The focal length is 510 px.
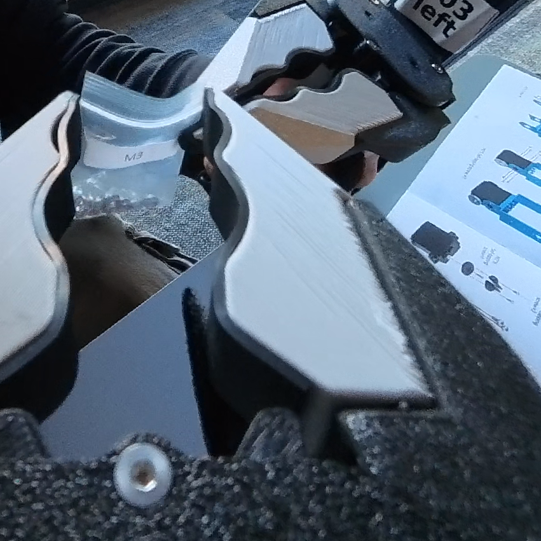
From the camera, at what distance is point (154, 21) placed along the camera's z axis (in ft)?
5.297

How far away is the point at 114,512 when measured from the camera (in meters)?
0.054

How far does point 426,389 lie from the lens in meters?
0.075

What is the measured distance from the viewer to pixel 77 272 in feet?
1.476

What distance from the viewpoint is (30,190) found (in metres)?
0.087

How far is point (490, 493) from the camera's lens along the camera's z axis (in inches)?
2.66

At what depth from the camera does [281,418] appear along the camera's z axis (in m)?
0.067

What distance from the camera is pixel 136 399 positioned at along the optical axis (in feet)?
0.856
